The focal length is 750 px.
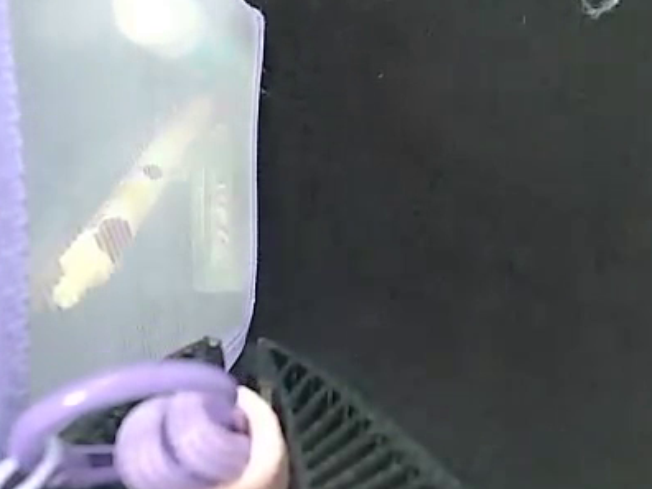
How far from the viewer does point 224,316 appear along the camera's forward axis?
0.28m

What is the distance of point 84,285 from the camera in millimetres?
261

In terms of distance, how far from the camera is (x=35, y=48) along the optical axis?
252 millimetres

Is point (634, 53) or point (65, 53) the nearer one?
point (65, 53)

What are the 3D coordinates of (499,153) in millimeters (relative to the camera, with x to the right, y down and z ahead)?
(72, -37, 316)

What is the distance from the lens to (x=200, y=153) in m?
0.27

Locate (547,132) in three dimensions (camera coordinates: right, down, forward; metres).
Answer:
(0.093, -0.047, 0.322)

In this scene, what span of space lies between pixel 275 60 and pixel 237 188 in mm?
54

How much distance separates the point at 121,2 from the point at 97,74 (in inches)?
1.04

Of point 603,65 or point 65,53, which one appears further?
point 603,65

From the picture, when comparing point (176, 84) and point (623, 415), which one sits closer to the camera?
point (176, 84)

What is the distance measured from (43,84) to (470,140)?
167 millimetres

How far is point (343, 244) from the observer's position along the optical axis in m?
0.30

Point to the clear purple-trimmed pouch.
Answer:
(99, 158)

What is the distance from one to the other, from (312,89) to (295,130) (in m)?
0.02

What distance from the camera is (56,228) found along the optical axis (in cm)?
25.7

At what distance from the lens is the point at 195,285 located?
271mm

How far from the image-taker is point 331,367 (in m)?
0.30
